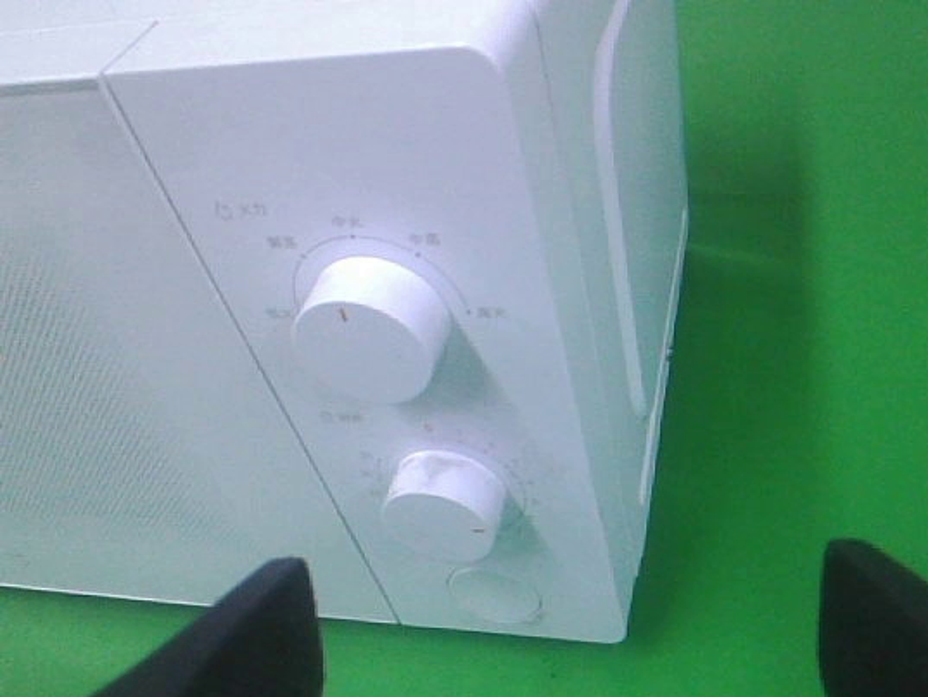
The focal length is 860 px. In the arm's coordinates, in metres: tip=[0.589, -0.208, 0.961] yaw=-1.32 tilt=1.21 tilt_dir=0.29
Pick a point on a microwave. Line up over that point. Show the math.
Microwave: pixel (343, 255)
Spot straight below the gripper: below the picture
Error right in the picture ≈ -0.052 m
Error up in the picture ≈ 0.109 m
Picture right, in the arm's axes = (cos(yaw), sin(yaw)) = (cos(-1.32), sin(-1.32)) = (0.248, -0.969)
Picture up, in the arm's axes = (-sin(yaw), cos(yaw)) = (0.969, 0.248)
Move = error right × picture right + error up × picture up = -0.052 × (0.248, -0.969) + 0.109 × (0.969, 0.248) = (0.093, 0.077) m
Target = tip + move = (0.589, -0.208) + (0.093, 0.077) = (0.682, -0.131) m
Distance to move = √(0.093² + 0.077²) = 0.121 m
Lined up to begin with (within 0.02 m)? 0.121 ≥ 0.02, so no
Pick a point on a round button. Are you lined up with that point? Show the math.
Round button: pixel (370, 329)
Spot straight below the gripper: below the picture
Error right in the picture ≈ -0.045 m
Error up in the picture ≈ 0.094 m
Picture right, in the arm's axes = (cos(yaw), sin(yaw)) = (cos(-1.32), sin(-1.32)) = (0.248, -0.969)
Picture up, in the arm's axes = (-sin(yaw), cos(yaw)) = (0.969, 0.248)
Move = error right × picture right + error up × picture up = -0.045 × (0.248, -0.969) + 0.094 × (0.969, 0.248) = (0.080, 0.067) m
Target = tip + move = (0.589, -0.208) + (0.080, 0.067) = (0.669, -0.141) m
Distance to move = √(0.080² + 0.067²) = 0.104 m
Lined up (within 0.02 m)? 0.104 ≥ 0.02, so no
